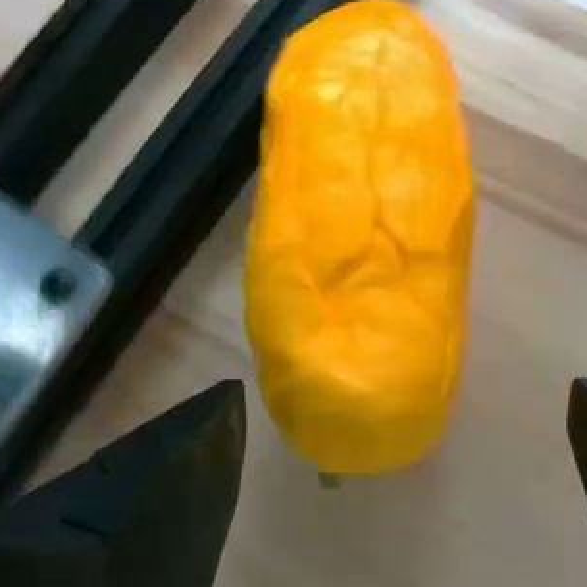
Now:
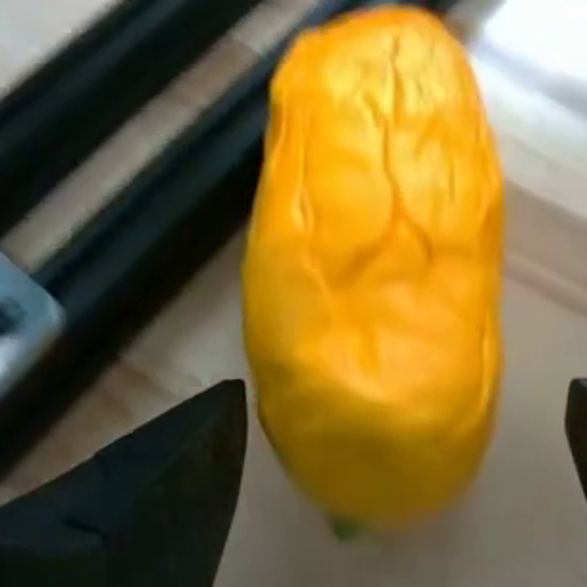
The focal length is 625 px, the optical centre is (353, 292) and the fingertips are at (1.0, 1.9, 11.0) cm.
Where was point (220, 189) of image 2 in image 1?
[225, 152]
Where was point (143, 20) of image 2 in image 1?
out of view
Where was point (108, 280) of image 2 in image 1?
[142, 245]
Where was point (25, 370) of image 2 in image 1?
[87, 325]
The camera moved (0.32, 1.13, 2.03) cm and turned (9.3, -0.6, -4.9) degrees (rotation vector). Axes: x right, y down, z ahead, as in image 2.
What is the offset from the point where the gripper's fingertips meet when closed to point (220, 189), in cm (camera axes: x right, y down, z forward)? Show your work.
In image 1: (225, 152)
Lens distortion: small
Corrected for the turn = (225, 152) rotated by (-9.3, 0.6, 4.9) degrees = (243, 246)
Parallax in y = 246 - 189 = 57 px
Pixels from centre = 246 - 292 = -46 px
Depth = (focal length * move down - pixels from centre * move ahead) / parallax = (625 * 1.13 - (-46) * 2.03) / 57 = (706.25 - (-93.38)) / 57 = 799.63 / 57 = 14.0 cm
Right of the camera = (x - centre x) * depth / focal length = (220 - 353) * 14.0 / 625 = -3.0 cm
Down from the camera = (y - centre y) * depth / focal length = (189 - 292) * 14.0 / 625 = -2.3 cm
Offset = (right, down, depth) - fingertips = (-3.0, -2.3, 14.0) - (1.0, 1.9, 11.0) = (-4.0, -4.2, 3.0) cm
Between the fingers? no
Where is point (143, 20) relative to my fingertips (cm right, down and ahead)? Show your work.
In image 1: out of view, so can't triangulate
Depth ≈ 17.9 cm
Right of the camera = (x - centre x) * depth / focal length = (143 - 353) * 17.9 / 625 = -6.0 cm
Down from the camera = (y - centre y) * depth / focal length = (20 - 292) * 17.9 / 625 = -7.8 cm
Offset = (right, down, depth) - fingertips = (-6.0, -7.8, 17.9) - (1.0, 1.9, 11.0) = (-7.0, -9.7, 6.9) cm
Between the fingers? no
